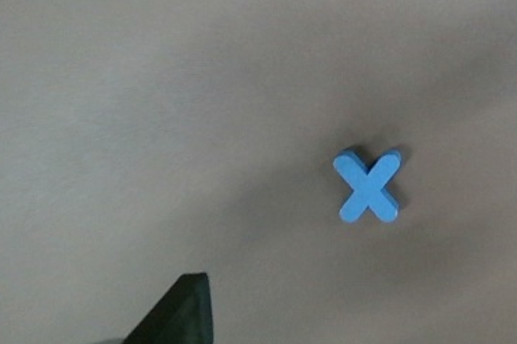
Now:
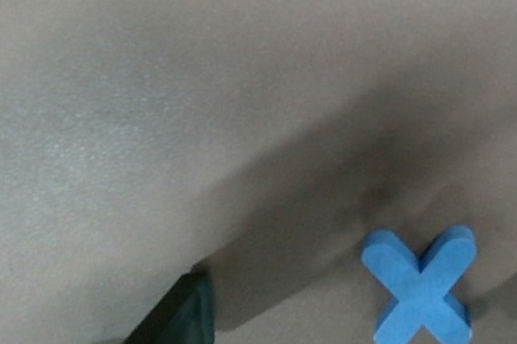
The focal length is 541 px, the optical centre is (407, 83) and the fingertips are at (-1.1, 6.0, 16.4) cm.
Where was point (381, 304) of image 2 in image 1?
[344, 194]
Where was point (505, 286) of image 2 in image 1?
[418, 186]
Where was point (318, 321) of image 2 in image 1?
[305, 201]
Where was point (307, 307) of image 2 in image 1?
[300, 193]
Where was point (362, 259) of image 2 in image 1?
[333, 164]
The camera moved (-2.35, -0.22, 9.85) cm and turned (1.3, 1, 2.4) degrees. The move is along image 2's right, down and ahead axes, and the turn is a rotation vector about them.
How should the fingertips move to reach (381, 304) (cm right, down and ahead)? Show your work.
In image 1: (344, 194)
Lens distortion: small
Corrected for the turn = (344, 194) rotated by (-1.3, -1, -2.4) degrees = (339, 210)
Disparity in y = 210 - 304 = -94 px
Pixels from centre = 210 - 83 = 127 px
Depth = (focal length × move down - pixels from centre × move ahead) / disparity = (541 × (-0.22) - 127 × 9.85) / (-94) = (-119.02 - 1250.95) / (-94) = -1369.97 / (-94) = 14.6 cm
Right of the camera = (x - centre x) × depth / focal length = (381 - 407) × 14.6 / 541 = -0.7 cm
Down from the camera = (y - centre y) × depth / focal length = (304 - 83) × 14.6 / 541 = 6.0 cm
From the fingertips = (right, down, depth) - fingertips = (-0.7, 6.0, 14.6) - (-1.1, 6.0, 16.4) = (0.4, 0.0, -1.8) cm
Would the fingertips close on that exact spot? yes
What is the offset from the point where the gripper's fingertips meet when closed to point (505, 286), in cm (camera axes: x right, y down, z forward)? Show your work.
In image 1: (418, 186)
Lens distortion: small
Corrected for the turn = (418, 186) rotated by (-1.3, -1, -2.4) degrees = (413, 198)
Disparity in x = 413 - 505 = -92 px
Pixels from centre = 413 - 407 = 6 px
Depth = (focal length × move right - pixels from centre × move ahead) / disparity = (541 × (-2.35) - 6 × 9.85) / (-92) = (-1271.35 - 59.1) / (-92) = -1330.45 / (-92) = 14.5 cm
Right of the camera = (x - centre x) × depth / focal length = (505 - 407) × 14.5 / 541 = 2.6 cm
Down from the camera = (y - centre y) × depth / focal length = (286 - 83) × 14.5 / 541 = 5.4 cm
From the fingertips = (right, down, depth) - fingertips = (2.6, 5.4, 14.5) - (-1.1, 6.0, 16.4) = (3.7, -0.6, -1.9) cm
Would the fingertips close on that exact spot? maybe
